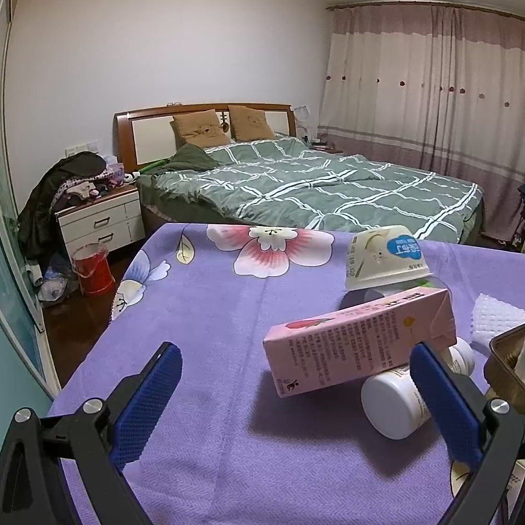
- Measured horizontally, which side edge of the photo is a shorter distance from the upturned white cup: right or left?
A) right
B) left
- A
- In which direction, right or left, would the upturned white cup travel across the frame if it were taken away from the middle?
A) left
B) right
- B
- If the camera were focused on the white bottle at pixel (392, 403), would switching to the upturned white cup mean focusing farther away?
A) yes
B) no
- A
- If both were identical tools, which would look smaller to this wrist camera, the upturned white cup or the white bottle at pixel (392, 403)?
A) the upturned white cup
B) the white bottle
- A
